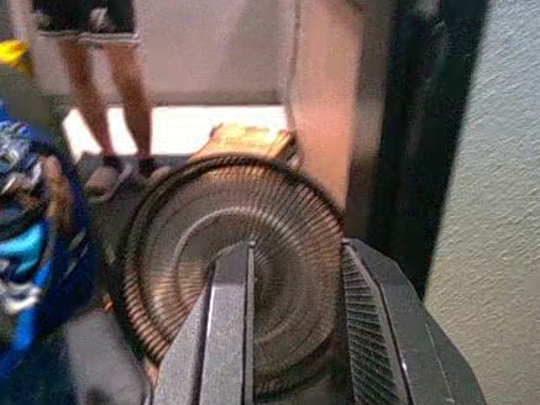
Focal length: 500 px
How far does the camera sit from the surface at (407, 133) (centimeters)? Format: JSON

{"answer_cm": 30.5}

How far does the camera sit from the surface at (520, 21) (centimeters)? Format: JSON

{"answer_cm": 26.3}

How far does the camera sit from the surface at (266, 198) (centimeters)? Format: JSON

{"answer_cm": 69.4}

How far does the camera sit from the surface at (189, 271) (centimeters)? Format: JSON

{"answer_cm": 69.6}

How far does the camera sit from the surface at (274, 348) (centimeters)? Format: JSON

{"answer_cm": 67.0}

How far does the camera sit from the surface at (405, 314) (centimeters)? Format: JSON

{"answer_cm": 8.4}

